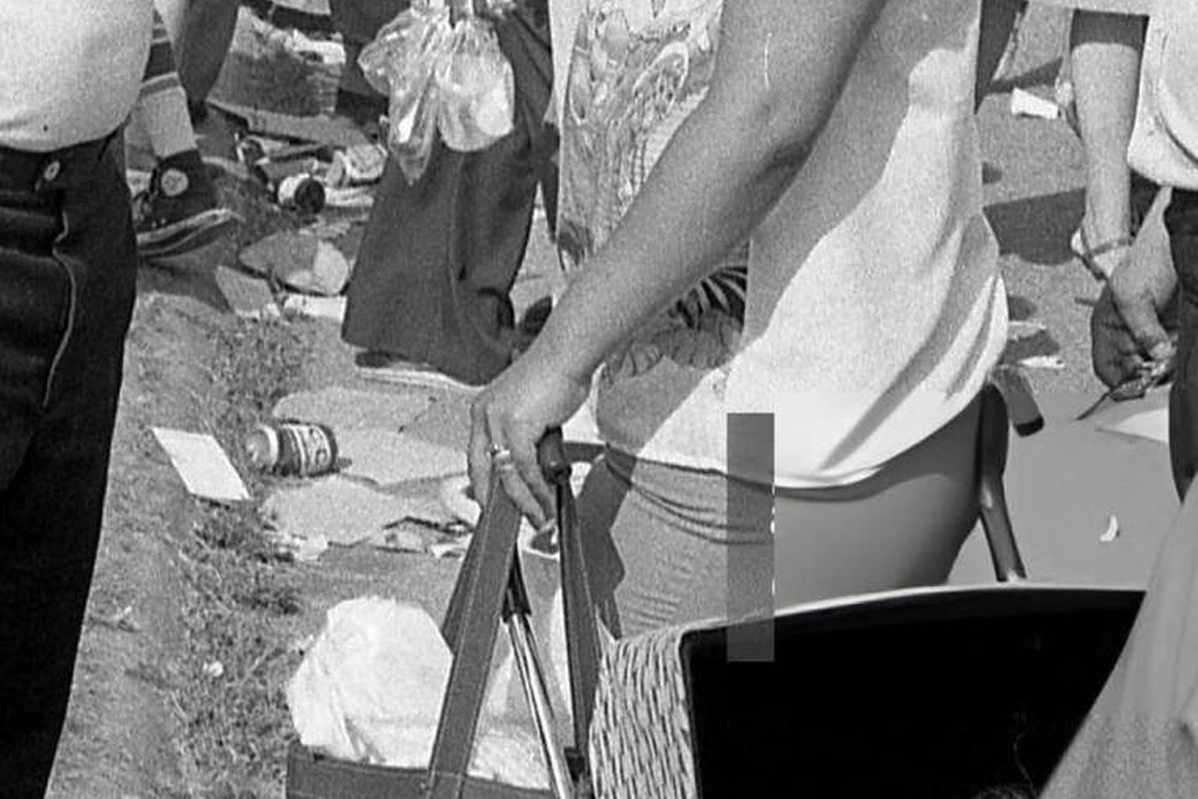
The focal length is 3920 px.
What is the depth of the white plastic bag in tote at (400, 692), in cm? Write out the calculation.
Endpoints: (285, 691), (568, 700)
True size ≈ 24.3 cm
Apparent size = sqrt((568 - 285)^2 + (700 - 691)^2) = 283 px
Depth = focal length * true size / apparent size = 3920 * 24.3 / 283 = 336.6 cm
